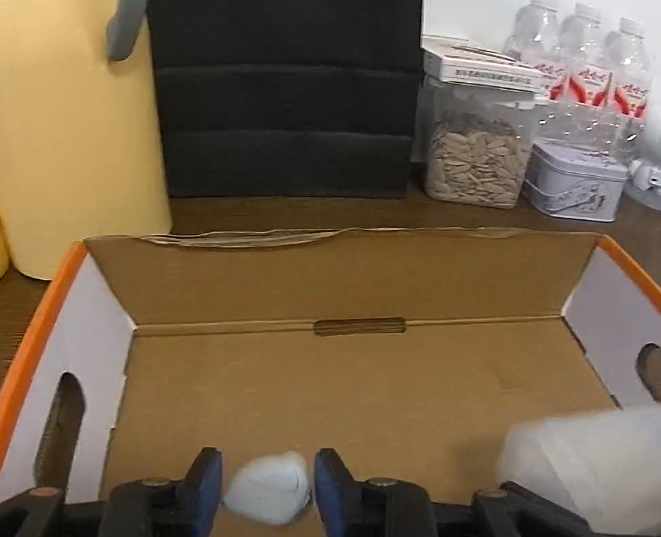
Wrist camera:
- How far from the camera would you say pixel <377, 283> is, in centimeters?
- Looking through the camera, pixel <377, 283> is about 30.4 cm away.
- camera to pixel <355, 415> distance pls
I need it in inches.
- Looking through the camera, pixel <355, 415> is about 10.2 in away.
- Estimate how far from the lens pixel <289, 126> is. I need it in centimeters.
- The z-distance from the camera to pixel <289, 126> is 45.4 cm.
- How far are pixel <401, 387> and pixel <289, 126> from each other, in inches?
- Going straight from pixel <401, 387> to pixel <289, 126> covers 10.8 in.
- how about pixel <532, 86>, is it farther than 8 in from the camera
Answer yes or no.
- yes
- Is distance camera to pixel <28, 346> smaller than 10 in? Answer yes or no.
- yes
